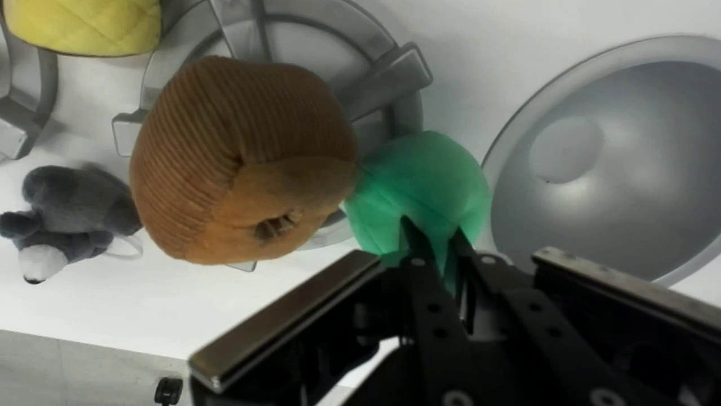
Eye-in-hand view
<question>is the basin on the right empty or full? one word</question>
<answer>Empty</answer>
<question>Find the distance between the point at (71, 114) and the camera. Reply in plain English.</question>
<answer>The camera is separated from the point at (71, 114) by 20.0 centimetres.</answer>
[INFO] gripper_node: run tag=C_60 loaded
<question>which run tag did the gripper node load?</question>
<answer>C_60</answer>
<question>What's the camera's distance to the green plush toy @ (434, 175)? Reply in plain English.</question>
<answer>The green plush toy @ (434, 175) lies at roughly 15.7 centimetres from the camera.</answer>
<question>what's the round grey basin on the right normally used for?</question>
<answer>holding water for washing</answer>
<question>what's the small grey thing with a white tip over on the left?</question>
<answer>It's a small grey stuffed animal toy.</answer>
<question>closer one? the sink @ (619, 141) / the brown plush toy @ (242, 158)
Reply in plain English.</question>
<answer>Looking at the sink @ (619, 141) and the brown plush toy @ (242, 158), the camera sits closer to the brown plush toy.</answer>
